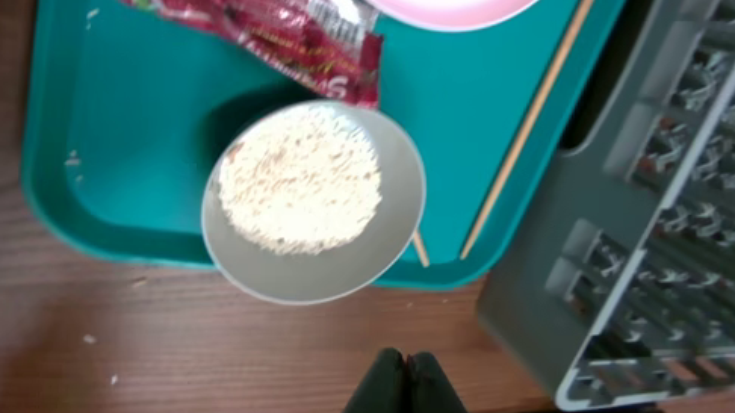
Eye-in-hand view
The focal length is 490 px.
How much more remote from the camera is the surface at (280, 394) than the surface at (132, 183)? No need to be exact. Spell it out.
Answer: One hundred eleven millimetres
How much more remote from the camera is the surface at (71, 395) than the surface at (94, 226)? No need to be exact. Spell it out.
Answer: Fifty-three millimetres
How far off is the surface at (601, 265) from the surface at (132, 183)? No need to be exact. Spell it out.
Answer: Two hundred eighty-eight millimetres
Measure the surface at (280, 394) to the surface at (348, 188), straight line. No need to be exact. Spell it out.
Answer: One hundred eighty-four millimetres
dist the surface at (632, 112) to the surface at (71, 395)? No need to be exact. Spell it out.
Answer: Three hundred ninety-nine millimetres
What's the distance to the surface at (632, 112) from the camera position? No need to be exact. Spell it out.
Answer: Three hundred two millimetres
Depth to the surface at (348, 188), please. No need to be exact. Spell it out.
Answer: Three hundred millimetres
